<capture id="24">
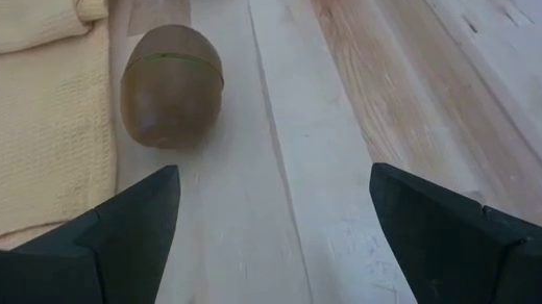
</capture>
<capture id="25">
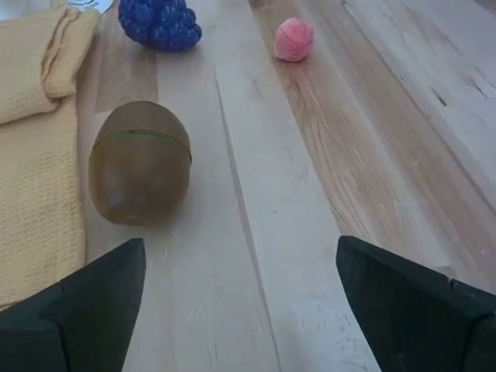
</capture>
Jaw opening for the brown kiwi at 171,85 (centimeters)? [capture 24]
Just about 4.8 cm.
